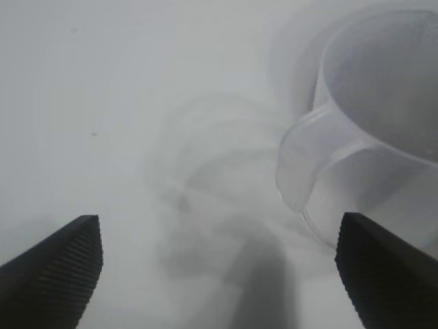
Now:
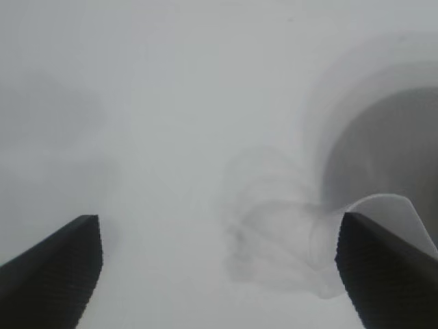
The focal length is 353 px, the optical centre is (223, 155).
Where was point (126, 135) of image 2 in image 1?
[38, 106]
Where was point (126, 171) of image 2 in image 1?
[29, 145]
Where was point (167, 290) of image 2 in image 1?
hidden
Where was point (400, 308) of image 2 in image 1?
on the gripper
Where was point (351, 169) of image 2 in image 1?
[353, 105]
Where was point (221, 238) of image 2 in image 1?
[167, 213]
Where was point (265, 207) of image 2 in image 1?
[235, 164]
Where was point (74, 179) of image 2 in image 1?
out of view
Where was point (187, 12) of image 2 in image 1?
[129, 0]
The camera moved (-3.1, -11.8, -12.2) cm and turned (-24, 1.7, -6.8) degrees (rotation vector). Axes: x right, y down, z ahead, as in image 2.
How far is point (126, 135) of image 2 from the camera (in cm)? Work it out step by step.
Same point in image 1: (38, 106)
Lens distortion: small
With the camera's turn undone = (38, 106) rotated by (24, -1.7, 6.8) degrees = (7, -96)
Disparity in y = -96 − 135 = -231 px
Pixels from centre = -96 − 155 = -251 px
Depth = (focal length × move down − pixels from centre × move ahead) ÷ disparity = (353 × (-11.8) − (-251) × (-12.2)) ÷ (-231) = (-4165.4 − 3062.2) ÷ (-231) = -7227.6 ÷ (-231) = 31.3 cm
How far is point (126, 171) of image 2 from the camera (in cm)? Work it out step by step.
Same point in image 1: (29, 145)
Lens distortion: small
With the camera's turn undone = (29, 145) rotated by (24, -1.7, 6.8) degrees = (2, -44)
Disparity in y = -44 − 171 = -215 px
Pixels from centre = -44 − 155 = -199 px
Depth = (focal length × move down − pixels from centre × move ahead) ÷ disparity = (353 × (-11.8) − (-199) × (-12.2)) ÷ (-215) = (-4165.4 − 2427.8) ÷ (-215) = -6593.2 ÷ (-215) = 30.7 cm
